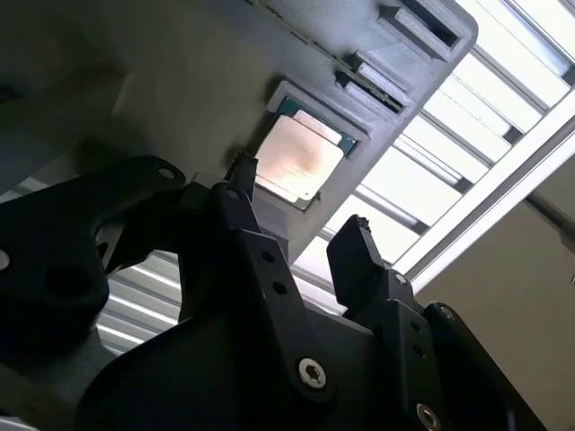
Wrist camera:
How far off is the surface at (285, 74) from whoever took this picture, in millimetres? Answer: 187 mm
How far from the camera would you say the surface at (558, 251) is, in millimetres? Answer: 488 mm
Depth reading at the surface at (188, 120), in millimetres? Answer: 200 mm
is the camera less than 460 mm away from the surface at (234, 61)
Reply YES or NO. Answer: YES
